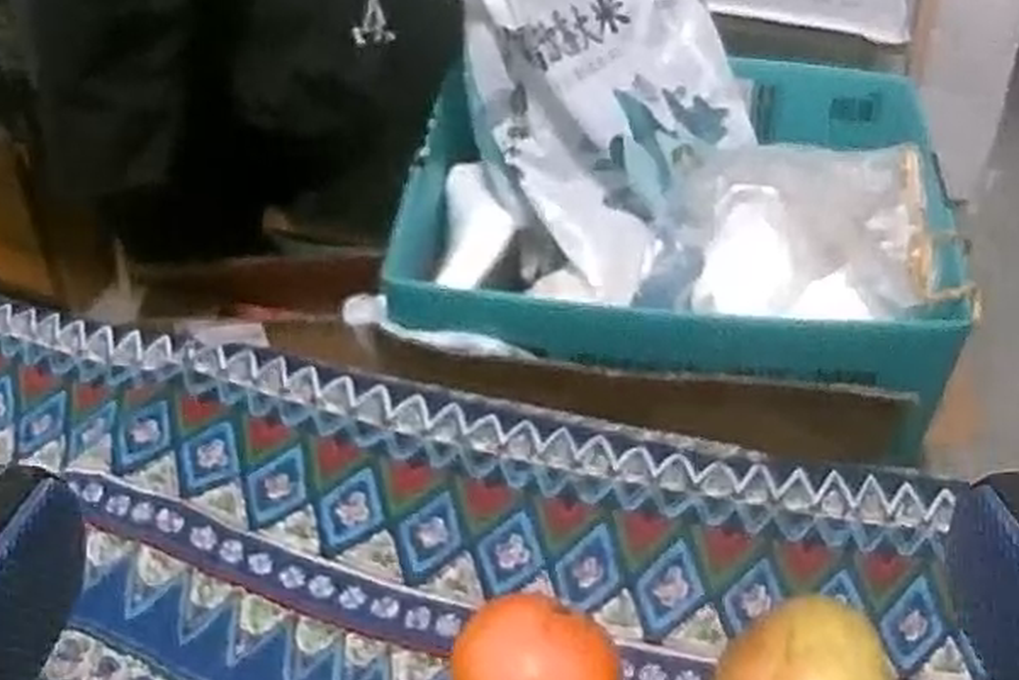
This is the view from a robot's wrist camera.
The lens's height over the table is 39cm.
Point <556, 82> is 5cm above the table.
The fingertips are 28cm off the table.
